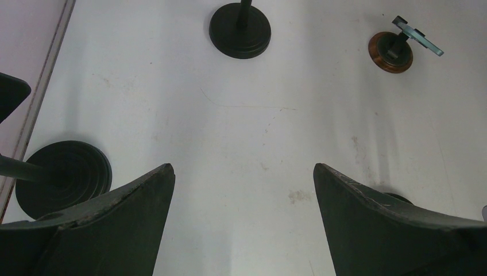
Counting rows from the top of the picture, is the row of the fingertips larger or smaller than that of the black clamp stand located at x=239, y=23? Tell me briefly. The row number is larger for the fingertips.
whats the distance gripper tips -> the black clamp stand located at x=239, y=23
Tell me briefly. Something like 35.4 cm.
